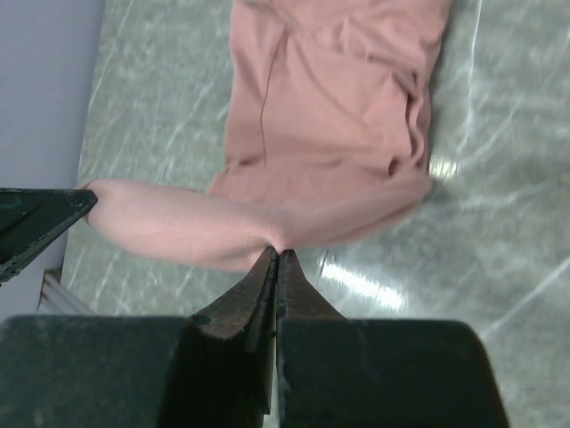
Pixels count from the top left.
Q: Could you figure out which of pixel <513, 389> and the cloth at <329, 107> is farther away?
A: The cloth at <329, 107>.
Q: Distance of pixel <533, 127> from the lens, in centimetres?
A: 26.8cm.
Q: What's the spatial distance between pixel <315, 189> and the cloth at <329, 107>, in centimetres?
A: 8.5cm.
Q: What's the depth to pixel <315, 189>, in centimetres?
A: 35.8cm.
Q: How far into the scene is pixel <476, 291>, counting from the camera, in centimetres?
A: 28.9cm.
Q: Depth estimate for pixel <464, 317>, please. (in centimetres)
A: 29.3cm.
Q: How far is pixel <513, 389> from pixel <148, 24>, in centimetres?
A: 61.9cm.
